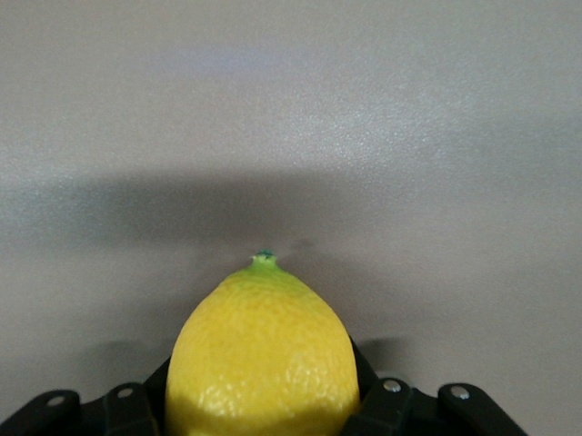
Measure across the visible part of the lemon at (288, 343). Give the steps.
True size ≈ 5.5 cm
Endpoints: (175, 343), (350, 343)
Size in the image = 350 - 175 = 175 px
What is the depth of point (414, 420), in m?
0.102
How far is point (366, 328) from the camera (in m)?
0.144
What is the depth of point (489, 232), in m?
0.139
